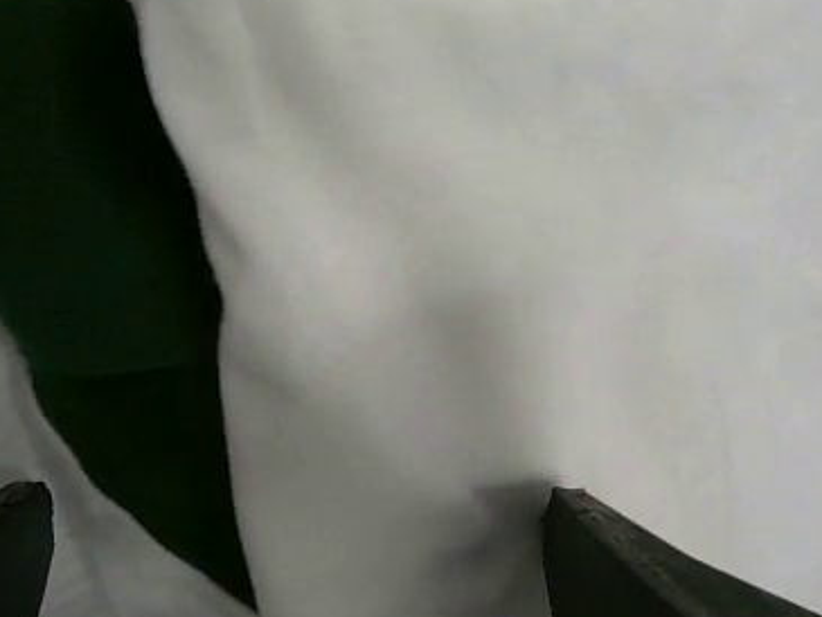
Suppose the gripper doesn't move. Would the white shirt at [591, 264] need to move left to come in line with it?
Options: Yes | No
Yes
to avoid bumping into the green shirt at [3, 129], should the gripper go left or right?
Options: left | right
right
To get the white shirt at [591, 264] to the green shirt at [3, 129], which way does it have to go in the frame: down or up?
Options: up | down
up
